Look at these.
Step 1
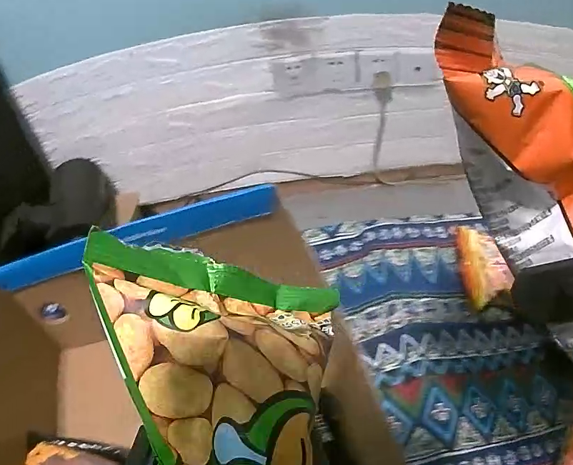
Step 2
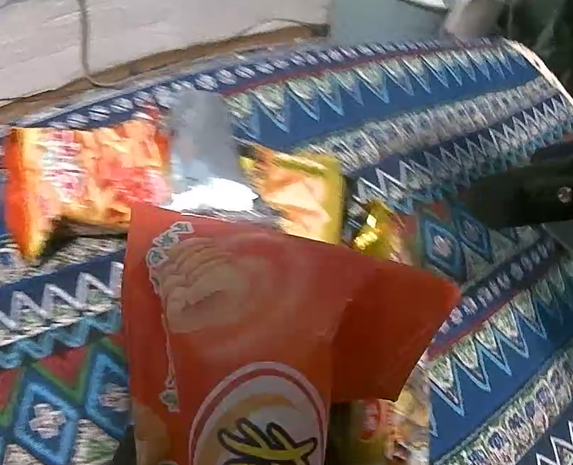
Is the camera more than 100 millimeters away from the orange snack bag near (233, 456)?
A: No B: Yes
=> A: No
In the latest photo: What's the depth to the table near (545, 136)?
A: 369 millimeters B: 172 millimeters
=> A: 369 millimeters
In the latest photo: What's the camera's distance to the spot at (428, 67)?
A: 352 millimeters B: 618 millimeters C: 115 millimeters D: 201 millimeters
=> A: 352 millimeters
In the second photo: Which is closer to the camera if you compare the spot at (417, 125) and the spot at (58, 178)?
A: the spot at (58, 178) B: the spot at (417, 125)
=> A: the spot at (58, 178)
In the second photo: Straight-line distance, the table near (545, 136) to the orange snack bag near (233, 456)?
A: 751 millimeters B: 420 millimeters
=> B: 420 millimeters
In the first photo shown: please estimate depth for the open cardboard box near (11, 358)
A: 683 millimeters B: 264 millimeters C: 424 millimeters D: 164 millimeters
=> B: 264 millimeters
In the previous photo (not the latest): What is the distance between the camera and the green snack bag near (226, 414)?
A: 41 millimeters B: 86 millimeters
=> B: 86 millimeters
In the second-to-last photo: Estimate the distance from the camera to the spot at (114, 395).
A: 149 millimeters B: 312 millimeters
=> B: 312 millimeters
